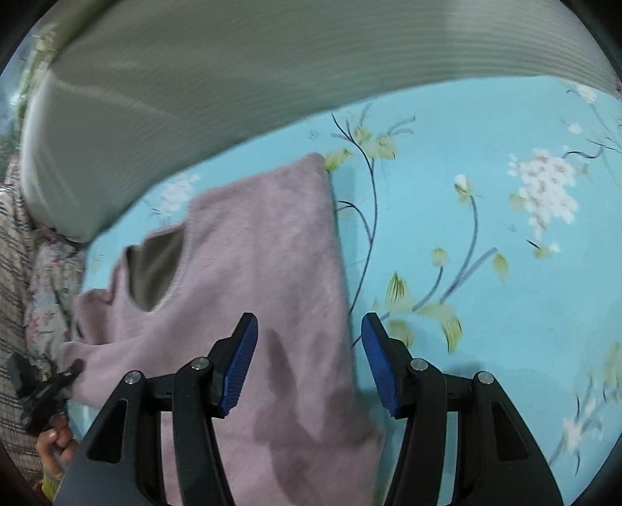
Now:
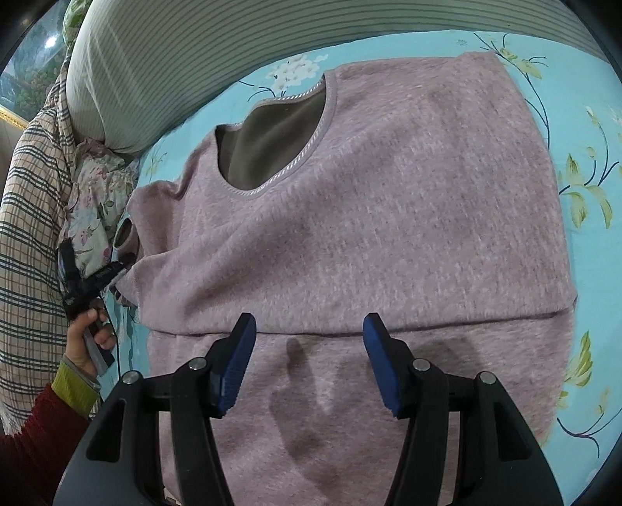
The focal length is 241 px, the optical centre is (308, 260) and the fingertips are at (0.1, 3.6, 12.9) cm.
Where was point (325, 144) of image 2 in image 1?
[191, 275]
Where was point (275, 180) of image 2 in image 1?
[162, 304]
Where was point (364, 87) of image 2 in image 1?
[216, 217]
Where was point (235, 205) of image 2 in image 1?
[140, 322]
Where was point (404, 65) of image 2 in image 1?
[247, 187]
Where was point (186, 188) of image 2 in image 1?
[113, 297]
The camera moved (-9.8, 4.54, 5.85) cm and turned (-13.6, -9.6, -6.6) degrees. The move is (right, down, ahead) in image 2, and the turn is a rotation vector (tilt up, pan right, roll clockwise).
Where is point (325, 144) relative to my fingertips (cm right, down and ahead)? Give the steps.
In image 1: (191, 275)
Lens distortion: too large to triangulate
Estimated depth ≈ 17.3 cm
Right of the camera ≈ 1.3 cm
Down from the camera ≈ -9.0 cm
From the fingertips = (right, down, depth) − fingertips = (1.3, -9.0, 17.3) − (0.1, 3.6, 12.9) = (1.2, -12.6, 4.4) cm
Would the fingertips close on that exact spot? no
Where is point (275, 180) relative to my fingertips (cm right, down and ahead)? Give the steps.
In image 1: (162, 304)
Lens distortion: too large to triangulate
Estimated depth ≈ 18.6 cm
Right of the camera ≈ -2.7 cm
Down from the camera ≈ -6.4 cm
From the fingertips = (right, down, depth) − fingertips = (-2.7, -6.4, 18.6) − (0.1, 3.6, 12.9) = (-2.8, -10.0, 5.7) cm
Would the fingertips close on that exact spot? no
